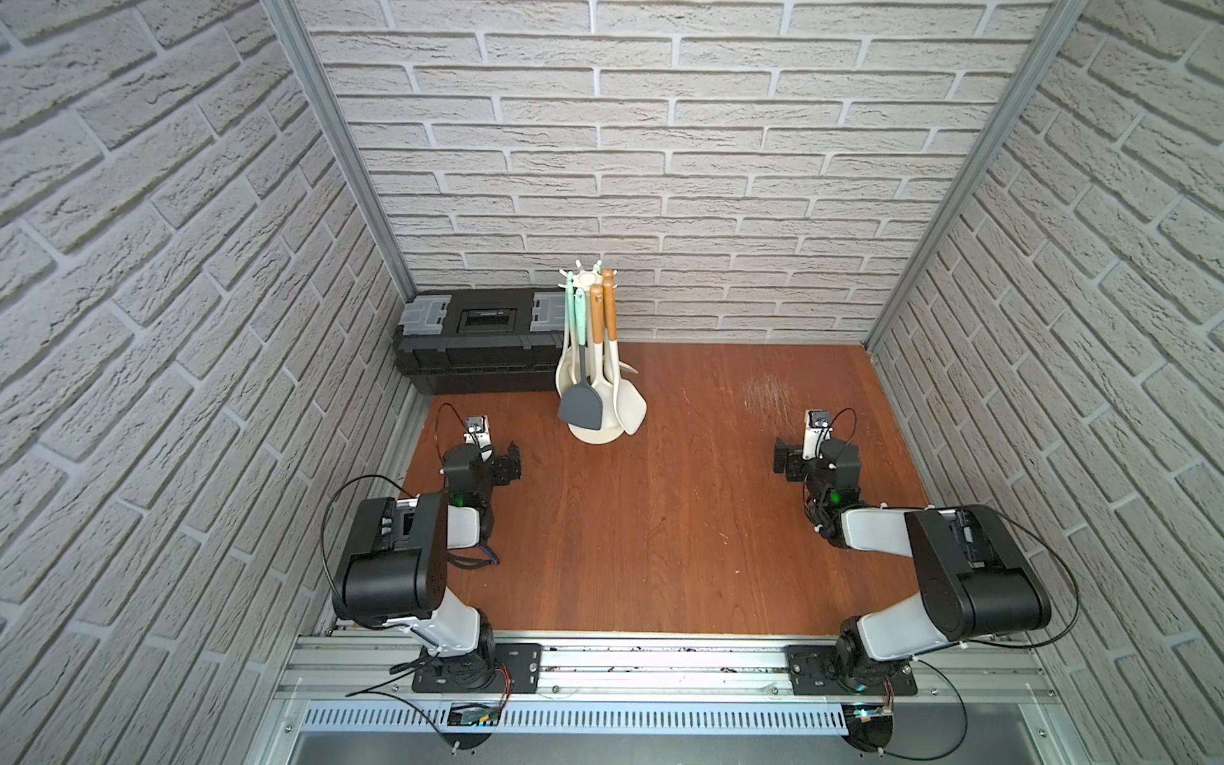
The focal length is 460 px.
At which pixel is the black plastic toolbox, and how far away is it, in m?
(446, 342), 0.985 m
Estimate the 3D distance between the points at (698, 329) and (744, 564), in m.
0.615
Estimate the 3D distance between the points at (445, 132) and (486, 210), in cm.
16.2
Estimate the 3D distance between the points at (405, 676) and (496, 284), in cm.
81.9
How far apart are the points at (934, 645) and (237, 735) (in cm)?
94.6
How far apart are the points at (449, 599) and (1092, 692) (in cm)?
93.0
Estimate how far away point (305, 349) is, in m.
0.777
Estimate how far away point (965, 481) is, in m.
0.924
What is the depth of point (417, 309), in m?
1.053
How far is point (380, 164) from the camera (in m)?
0.909
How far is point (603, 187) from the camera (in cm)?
94.6
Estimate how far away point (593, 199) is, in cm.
96.8
